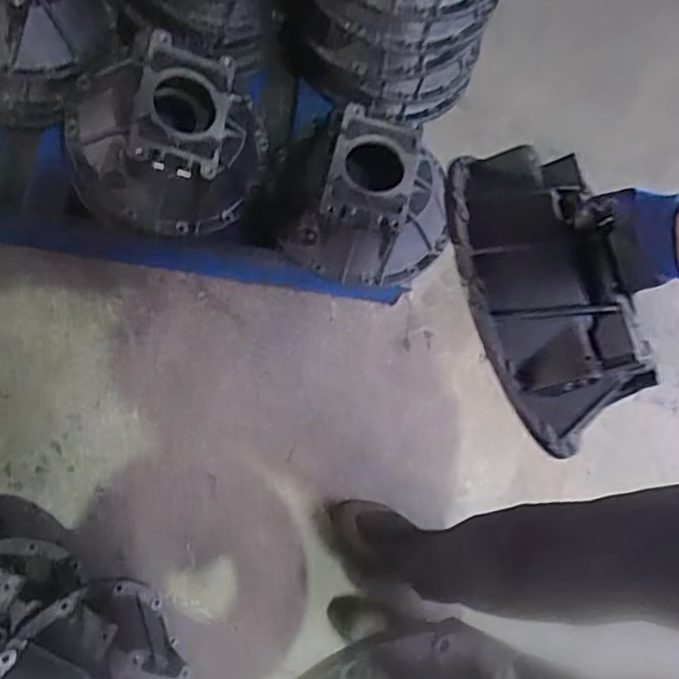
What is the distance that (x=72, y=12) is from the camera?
1.088 metres

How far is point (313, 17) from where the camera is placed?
4.384 ft

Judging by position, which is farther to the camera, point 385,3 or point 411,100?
point 411,100

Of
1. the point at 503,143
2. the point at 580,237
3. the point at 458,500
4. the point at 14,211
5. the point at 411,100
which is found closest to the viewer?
the point at 580,237

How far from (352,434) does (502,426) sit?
12.20 inches

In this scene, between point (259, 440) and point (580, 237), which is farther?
point (259, 440)

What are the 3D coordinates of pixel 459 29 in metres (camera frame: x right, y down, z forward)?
(0.213, -0.584, 1.243)

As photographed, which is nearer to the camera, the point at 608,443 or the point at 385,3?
the point at 385,3

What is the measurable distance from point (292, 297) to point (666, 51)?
1.438 metres

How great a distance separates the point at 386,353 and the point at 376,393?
0.097 meters

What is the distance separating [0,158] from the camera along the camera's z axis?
1.067 meters

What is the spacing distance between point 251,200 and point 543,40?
46.36 inches

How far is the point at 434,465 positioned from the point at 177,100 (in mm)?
863

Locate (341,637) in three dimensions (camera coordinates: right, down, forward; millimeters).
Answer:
(-1, 549, 1074)

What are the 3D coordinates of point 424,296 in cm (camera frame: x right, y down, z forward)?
(18.1, -9.3, 143.5)

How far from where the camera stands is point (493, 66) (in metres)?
1.834

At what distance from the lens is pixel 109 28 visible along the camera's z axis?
3.901 feet

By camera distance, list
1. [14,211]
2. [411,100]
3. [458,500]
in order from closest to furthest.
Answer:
[14,211] < [458,500] < [411,100]

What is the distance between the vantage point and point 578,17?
1.963 metres

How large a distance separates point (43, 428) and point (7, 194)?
1.500 ft

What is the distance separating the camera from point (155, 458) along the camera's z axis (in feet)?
3.680

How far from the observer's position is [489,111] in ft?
6.039

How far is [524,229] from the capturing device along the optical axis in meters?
0.693
